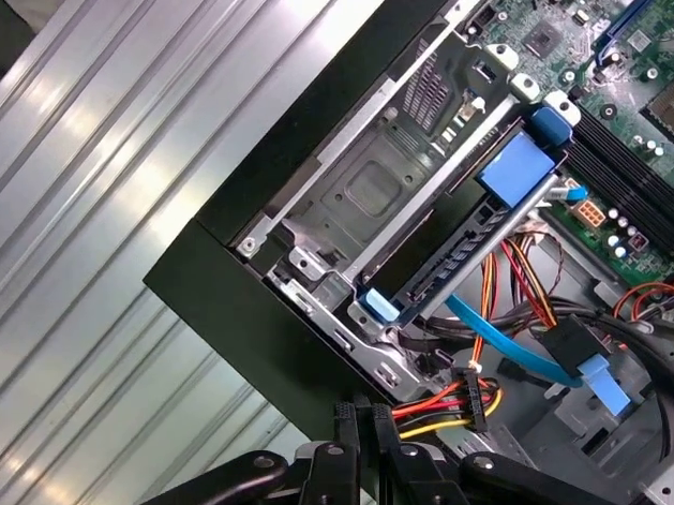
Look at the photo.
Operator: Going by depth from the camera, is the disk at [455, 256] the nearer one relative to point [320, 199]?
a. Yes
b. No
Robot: a.
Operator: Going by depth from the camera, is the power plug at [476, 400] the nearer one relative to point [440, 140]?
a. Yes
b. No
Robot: a.
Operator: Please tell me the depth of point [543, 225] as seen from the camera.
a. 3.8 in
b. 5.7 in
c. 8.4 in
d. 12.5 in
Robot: d.
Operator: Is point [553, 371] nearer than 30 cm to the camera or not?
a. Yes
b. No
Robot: a.
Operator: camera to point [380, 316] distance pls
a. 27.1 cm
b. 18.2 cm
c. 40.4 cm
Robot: b.
